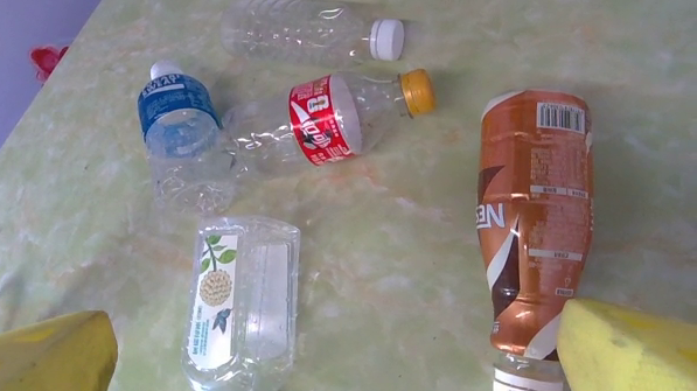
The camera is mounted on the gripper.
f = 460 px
(1) Rotate the picture so its left edge becomes the top. Is the red-labelled bottle at column 323, row 117 now below or above the blue-labelled bottle at column 178, row 120?
Solution: below
(2) Which horizontal direction in the camera image points from the brown-labelled bottle at column 534, row 208 toward the red-labelled bottle at column 323, row 117: right or left?
Solution: left
(3) If this picture were rotated 90 degrees counterclockwise, which of the blue-labelled bottle at column 178, row 120 or the brown-labelled bottle at column 534, row 208 would be further left?
Solution: the blue-labelled bottle
(4) If the image were displayed upside down on a monitor, which of the red-labelled bottle at column 323, row 117 or the brown-labelled bottle at column 534, row 208 would a viewer see further up the screen?
Solution: the brown-labelled bottle
(5) If you push the brown-labelled bottle at column 534, row 208 sideways from its left side, as seen from the camera, does it move away from the gripper or toward the gripper?
Solution: away from the gripper
(6) If the gripper is at the image centre, which way, left or right, must it move in the image to reach the green-capped bottle at column 236, row 307?
Solution: left
